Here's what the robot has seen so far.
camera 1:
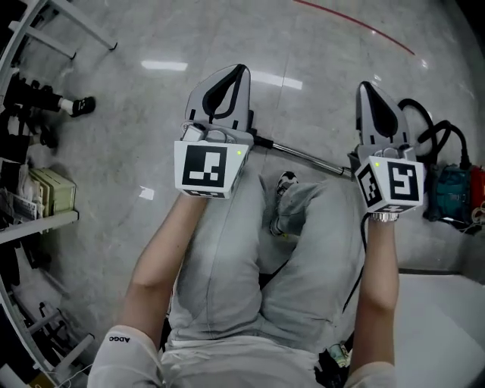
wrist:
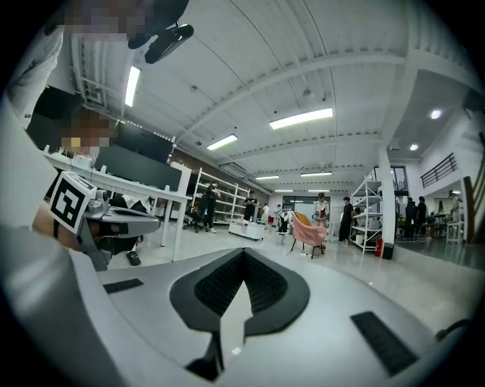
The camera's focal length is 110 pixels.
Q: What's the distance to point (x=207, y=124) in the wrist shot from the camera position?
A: 2.89 m
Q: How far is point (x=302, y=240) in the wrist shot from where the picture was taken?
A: 2.09 m
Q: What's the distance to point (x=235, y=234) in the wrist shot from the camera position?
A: 3.40 m
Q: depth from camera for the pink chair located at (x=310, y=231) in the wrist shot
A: 1.98 m
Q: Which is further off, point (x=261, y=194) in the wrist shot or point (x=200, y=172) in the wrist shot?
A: point (x=261, y=194) in the wrist shot
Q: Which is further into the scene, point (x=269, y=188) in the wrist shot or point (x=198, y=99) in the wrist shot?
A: point (x=269, y=188) in the wrist shot
